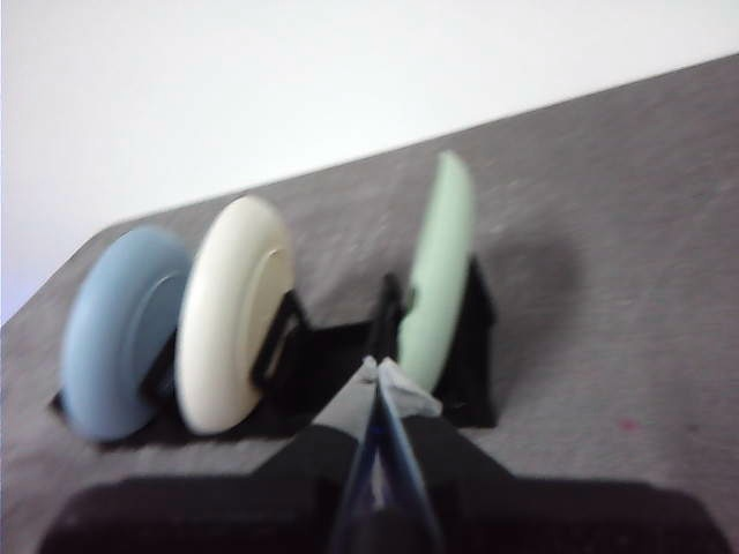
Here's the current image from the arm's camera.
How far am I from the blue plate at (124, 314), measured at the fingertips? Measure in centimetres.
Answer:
34.6 centimetres
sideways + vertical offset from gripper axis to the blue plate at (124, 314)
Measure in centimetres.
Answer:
left by 20.1 centimetres; down by 10.6 centimetres
